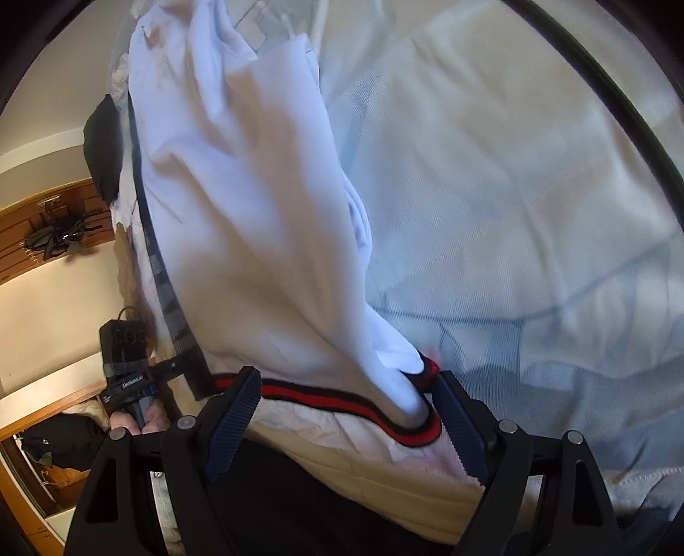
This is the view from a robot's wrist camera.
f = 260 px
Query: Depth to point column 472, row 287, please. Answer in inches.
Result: Approximately 4.0 inches.
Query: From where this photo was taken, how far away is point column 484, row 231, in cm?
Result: Approximately 9.2 centimeters.
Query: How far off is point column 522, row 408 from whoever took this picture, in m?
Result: Approximately 0.109 meters.
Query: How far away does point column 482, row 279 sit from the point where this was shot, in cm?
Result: Approximately 9.7 centimeters.
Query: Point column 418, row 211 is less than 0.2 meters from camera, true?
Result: Yes.
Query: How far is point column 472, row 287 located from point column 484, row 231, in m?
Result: Approximately 0.024 meters.
